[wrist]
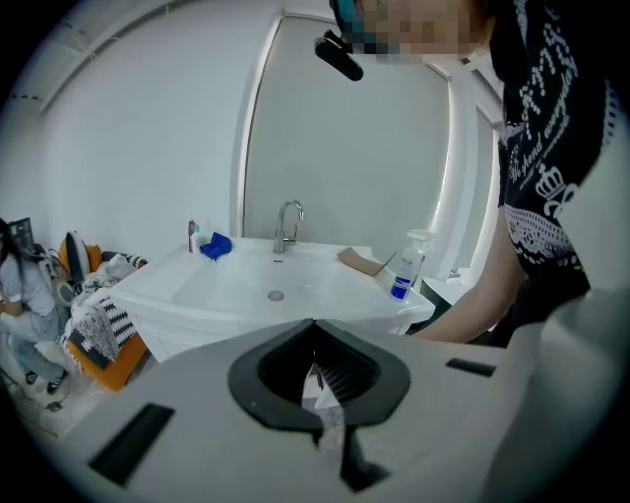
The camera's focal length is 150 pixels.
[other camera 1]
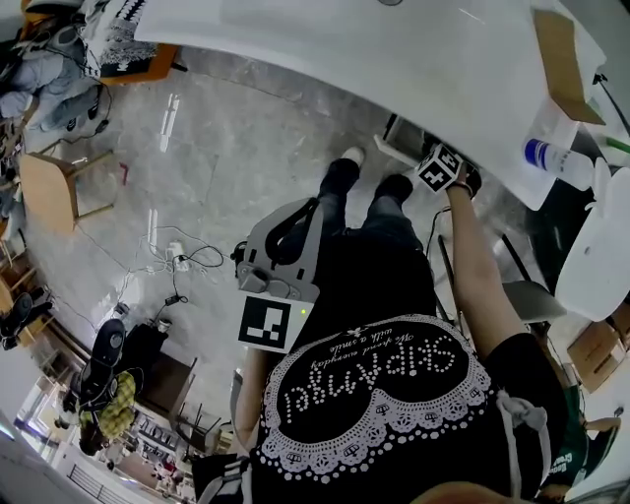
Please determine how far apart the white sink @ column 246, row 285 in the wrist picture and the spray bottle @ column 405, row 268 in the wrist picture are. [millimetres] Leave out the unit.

541

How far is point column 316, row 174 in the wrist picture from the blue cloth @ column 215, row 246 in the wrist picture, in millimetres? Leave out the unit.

687

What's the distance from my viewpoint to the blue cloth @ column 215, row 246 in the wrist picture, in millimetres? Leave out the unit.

622

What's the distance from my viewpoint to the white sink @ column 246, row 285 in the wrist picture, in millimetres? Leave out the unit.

507

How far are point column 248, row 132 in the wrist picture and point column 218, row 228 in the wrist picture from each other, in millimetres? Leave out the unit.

582

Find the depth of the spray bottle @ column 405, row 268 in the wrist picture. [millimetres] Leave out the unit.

418

